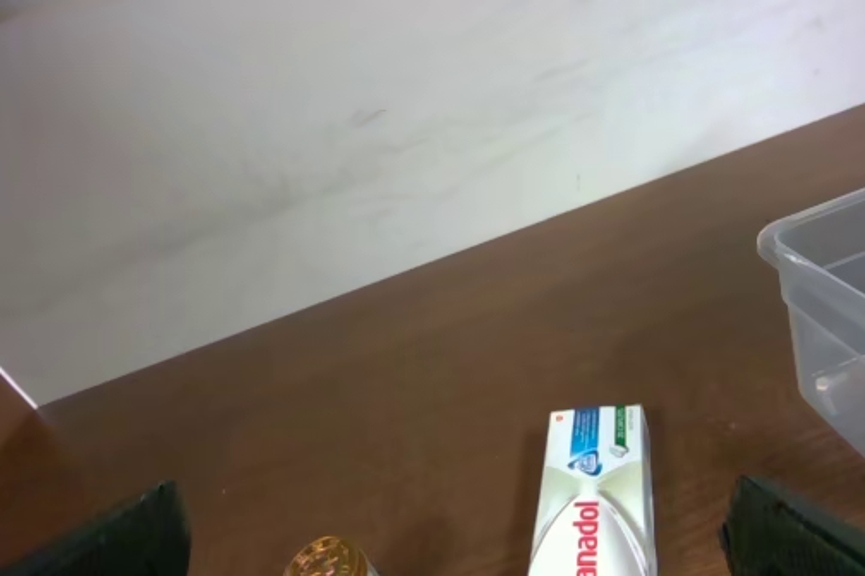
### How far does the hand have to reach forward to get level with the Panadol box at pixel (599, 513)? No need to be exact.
12 cm

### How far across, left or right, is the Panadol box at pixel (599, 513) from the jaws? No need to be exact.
right by 6 cm

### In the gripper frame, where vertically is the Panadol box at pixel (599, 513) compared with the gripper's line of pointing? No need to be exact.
down by 12 cm

